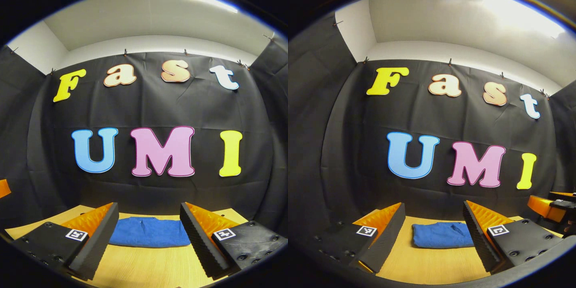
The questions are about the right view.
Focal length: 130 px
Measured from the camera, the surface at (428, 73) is 0.87m away.
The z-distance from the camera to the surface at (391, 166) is 0.78m.
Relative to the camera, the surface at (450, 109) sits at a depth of 0.81m.
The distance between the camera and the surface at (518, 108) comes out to 0.78m.
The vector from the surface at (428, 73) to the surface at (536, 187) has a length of 1.29m.
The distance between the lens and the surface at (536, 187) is 0.68m.
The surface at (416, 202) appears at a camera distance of 0.75m.
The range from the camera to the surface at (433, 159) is 0.77m.
